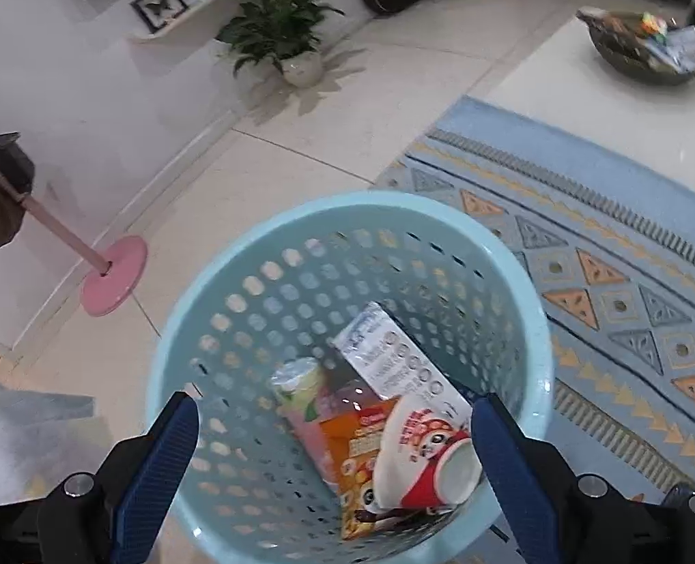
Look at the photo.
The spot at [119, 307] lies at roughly 135.4 cm from the camera.
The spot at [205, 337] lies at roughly 31.8 cm from the camera.
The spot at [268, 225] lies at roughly 32.2 cm from the camera.
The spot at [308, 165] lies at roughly 140.6 cm from the camera.
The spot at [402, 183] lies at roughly 65.4 cm from the camera.
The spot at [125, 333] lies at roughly 127.1 cm from the camera.
